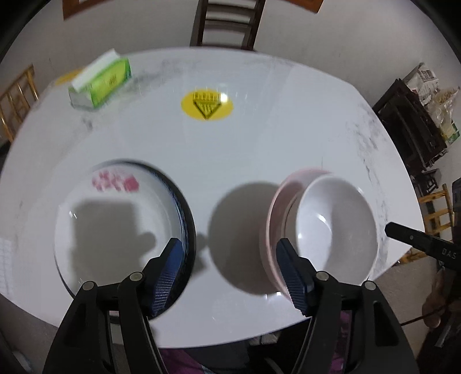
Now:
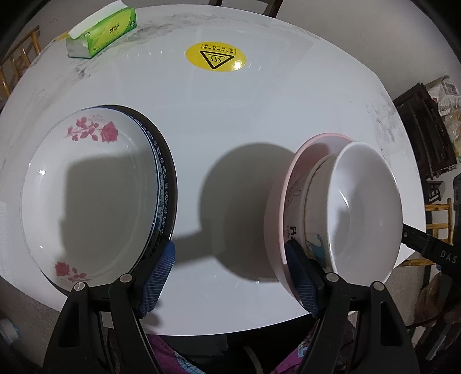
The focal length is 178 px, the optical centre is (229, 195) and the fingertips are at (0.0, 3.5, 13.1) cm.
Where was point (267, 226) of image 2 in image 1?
[262, 252]
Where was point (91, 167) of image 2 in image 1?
[118, 212]
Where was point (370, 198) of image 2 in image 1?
[346, 214]
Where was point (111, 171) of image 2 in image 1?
[137, 215]
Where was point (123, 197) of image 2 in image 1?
[149, 235]
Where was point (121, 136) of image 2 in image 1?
[142, 186]
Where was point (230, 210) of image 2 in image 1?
[232, 240]
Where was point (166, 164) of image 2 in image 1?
[183, 208]
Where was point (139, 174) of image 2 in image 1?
[162, 217]
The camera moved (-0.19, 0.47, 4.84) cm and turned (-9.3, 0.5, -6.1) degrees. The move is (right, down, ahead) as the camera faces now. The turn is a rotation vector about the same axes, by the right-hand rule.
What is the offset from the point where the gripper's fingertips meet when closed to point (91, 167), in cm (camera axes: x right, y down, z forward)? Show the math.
In image 1: (118, 212)
Lens distortion: too large to triangulate
Estimated depth: about 13.8 cm
Right of the camera: about -14.0 cm
Down from the camera: about -2.9 cm
Offset = (right, down, depth) - fingertips = (-14.0, -2.9, 13.8) - (0.0, 3.5, 13.1) = (-14.0, -6.4, 0.7) cm
Is that point where the fingertips would close? no
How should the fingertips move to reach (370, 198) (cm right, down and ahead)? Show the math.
In image 1: (346, 214)
Lens distortion: too large to triangulate
Estimated depth: about 14.0 cm
Right of the camera: about 14.4 cm
Down from the camera: about 0.3 cm
Offset = (right, down, depth) - fingertips = (14.4, 0.3, 14.0) - (0.0, 3.5, 13.1) = (14.4, -3.2, 0.9) cm
Is that point where the fingertips would close? no
